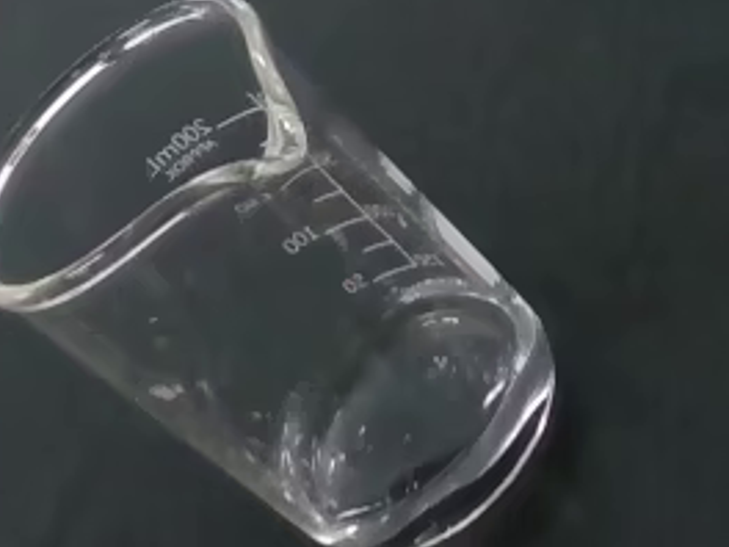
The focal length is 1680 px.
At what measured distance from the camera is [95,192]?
13.02 inches

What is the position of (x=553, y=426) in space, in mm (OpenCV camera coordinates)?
(36, 30, 327)

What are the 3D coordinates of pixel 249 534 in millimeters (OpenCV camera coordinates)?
(-24, 55, 365)

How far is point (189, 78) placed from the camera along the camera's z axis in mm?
328

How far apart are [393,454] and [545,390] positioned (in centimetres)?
3.3

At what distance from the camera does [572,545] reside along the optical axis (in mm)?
306

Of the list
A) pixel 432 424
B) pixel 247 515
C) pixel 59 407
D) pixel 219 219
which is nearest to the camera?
pixel 219 219

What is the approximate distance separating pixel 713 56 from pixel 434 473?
4.59 inches

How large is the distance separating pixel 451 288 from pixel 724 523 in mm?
68

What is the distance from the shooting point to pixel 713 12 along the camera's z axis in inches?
14.81

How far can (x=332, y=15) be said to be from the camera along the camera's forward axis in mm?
485

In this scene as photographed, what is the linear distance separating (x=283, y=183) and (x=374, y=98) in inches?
6.57

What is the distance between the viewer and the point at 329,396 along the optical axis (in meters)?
0.309

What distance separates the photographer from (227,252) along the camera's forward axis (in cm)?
28.1

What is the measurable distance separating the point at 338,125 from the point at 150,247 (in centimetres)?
4.5

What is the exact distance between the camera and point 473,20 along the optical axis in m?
0.436

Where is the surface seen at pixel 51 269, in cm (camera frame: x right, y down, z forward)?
(-5.6, -0.1, 31.6)

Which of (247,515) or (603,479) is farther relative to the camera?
(247,515)

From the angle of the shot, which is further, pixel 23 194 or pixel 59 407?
pixel 59 407

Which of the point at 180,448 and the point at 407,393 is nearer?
the point at 407,393

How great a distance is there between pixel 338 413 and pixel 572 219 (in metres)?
0.079

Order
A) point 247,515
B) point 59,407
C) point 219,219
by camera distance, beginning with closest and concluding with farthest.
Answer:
point 219,219, point 247,515, point 59,407

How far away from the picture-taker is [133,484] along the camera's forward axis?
40.0 cm
